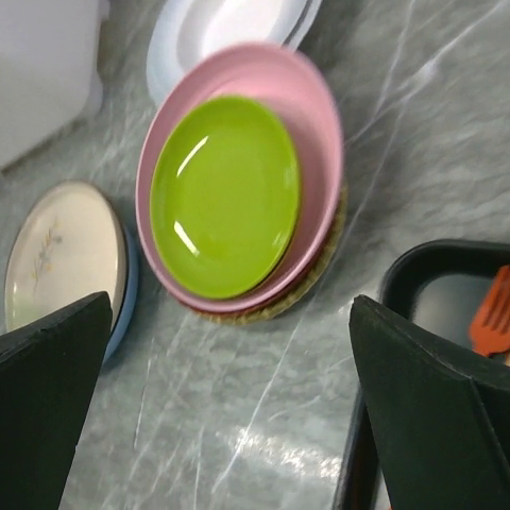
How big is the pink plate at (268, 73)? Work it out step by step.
True span ≈ 19.6 cm
Edge pixels: (239, 45), (239, 310)
Span in the image = 310 − 45 = 265 px
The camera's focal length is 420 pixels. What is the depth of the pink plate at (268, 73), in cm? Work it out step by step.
Distance = focal length × true span ÷ span in the image = 420 × 19.6 ÷ 265 = 31.1 cm
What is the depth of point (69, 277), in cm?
43.2
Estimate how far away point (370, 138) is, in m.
0.312
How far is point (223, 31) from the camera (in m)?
0.412
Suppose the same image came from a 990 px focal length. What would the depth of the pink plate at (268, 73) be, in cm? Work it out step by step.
Distance = focal length × true span ÷ span in the image = 990 × 19.6 ÷ 265 = 73.2 cm
